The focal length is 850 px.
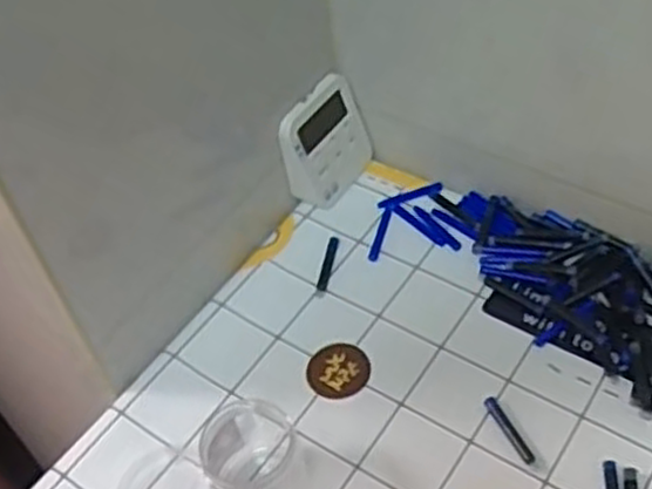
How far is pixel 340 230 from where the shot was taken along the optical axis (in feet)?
2.048

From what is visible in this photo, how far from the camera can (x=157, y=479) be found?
0.505 meters

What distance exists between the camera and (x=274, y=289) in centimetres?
59.3

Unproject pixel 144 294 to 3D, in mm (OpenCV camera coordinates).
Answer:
(-114, 32, 544)

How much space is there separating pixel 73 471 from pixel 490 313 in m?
0.278

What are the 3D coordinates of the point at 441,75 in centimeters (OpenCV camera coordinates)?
(8.2, -12.0, 59.6)

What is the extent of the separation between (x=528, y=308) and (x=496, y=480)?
124mm

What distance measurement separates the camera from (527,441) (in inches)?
19.57

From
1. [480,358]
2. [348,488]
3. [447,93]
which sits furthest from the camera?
[447,93]

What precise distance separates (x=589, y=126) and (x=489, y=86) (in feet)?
0.238

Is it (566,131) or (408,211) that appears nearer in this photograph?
(566,131)

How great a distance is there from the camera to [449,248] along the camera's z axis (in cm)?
60.4

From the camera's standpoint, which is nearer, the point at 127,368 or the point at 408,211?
the point at 127,368

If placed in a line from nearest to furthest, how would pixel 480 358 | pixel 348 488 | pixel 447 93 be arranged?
pixel 348 488 < pixel 480 358 < pixel 447 93

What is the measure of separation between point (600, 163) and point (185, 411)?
313 mm

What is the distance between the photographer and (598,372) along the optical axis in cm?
52.7

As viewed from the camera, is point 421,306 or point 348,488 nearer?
point 348,488

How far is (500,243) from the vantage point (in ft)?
1.951

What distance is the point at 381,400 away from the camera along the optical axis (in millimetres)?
528

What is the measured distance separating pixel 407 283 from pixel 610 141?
0.165 metres

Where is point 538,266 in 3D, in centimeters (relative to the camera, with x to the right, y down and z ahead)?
(14.5, 1.5, 57.4)

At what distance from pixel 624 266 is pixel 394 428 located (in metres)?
0.188

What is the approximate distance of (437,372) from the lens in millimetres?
538
